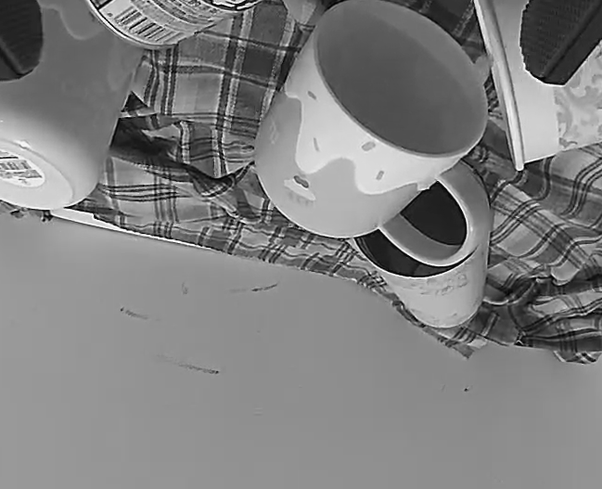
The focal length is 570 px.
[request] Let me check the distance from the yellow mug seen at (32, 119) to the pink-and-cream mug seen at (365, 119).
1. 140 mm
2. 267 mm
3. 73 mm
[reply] 1.
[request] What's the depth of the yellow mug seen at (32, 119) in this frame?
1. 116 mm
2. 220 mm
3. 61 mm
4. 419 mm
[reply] 2.
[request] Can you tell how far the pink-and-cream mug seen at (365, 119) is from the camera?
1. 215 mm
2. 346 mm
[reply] 1.
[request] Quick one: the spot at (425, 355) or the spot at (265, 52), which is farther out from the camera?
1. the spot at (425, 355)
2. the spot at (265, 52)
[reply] 1.
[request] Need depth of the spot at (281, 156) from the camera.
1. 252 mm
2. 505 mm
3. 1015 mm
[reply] 1.
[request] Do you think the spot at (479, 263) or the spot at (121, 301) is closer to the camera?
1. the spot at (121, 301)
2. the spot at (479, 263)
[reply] 2.
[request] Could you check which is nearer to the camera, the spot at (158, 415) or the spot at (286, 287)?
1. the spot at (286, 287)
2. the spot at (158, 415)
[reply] 2.
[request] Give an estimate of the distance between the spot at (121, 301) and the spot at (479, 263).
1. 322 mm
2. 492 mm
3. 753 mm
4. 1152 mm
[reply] 1.
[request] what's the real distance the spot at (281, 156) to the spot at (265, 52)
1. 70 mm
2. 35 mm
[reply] 1.
